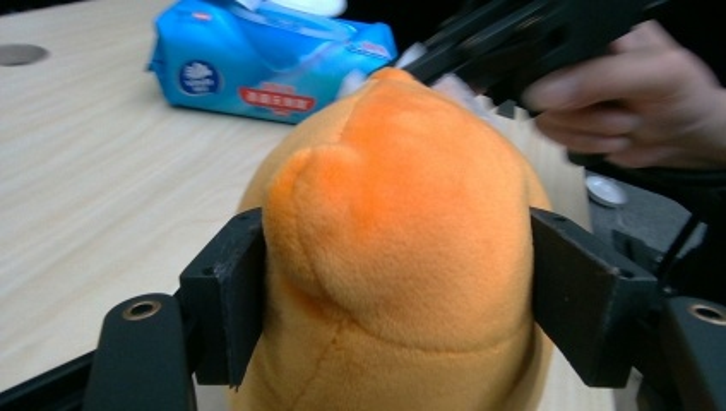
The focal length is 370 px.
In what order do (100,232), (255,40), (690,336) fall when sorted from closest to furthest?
(690,336) → (100,232) → (255,40)

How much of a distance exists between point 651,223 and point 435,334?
5.738 ft

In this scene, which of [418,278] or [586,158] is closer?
[418,278]

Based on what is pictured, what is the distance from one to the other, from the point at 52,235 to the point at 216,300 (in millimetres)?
199

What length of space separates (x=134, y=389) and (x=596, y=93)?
19.2cm

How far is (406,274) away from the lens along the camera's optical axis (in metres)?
0.069

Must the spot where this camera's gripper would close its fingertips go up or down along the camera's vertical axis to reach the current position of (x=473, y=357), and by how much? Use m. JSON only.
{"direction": "down", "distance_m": 0.022}

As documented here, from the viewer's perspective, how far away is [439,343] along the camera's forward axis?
0.070 meters

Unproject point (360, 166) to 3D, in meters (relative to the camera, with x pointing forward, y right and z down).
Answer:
(0.073, -0.001, -0.008)

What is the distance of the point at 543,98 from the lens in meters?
0.164

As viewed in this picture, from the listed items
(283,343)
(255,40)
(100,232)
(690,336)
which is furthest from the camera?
(255,40)

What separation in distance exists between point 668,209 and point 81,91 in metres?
1.916

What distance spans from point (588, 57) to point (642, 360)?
140 mm

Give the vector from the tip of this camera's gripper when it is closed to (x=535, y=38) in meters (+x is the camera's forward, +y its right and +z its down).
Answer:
(0.029, 0.057, -0.072)

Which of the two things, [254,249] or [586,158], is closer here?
[254,249]

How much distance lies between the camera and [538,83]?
0.530 ft

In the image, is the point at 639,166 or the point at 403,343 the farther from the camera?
the point at 639,166

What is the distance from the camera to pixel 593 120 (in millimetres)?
185

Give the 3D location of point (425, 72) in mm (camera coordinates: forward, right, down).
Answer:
(153, 26, -55)

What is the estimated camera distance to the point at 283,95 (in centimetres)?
30.0

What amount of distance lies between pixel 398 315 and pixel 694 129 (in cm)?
20.7

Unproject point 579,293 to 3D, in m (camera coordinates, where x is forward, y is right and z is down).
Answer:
(0.073, 0.043, 0.017)

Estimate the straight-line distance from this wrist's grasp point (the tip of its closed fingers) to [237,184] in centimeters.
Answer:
17.5

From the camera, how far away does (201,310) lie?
6.7cm

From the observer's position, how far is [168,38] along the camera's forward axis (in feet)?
0.903

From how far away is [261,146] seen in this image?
0.294m

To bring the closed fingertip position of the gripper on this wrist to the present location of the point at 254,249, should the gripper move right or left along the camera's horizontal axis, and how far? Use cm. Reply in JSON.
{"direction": "left", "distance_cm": 3.3}
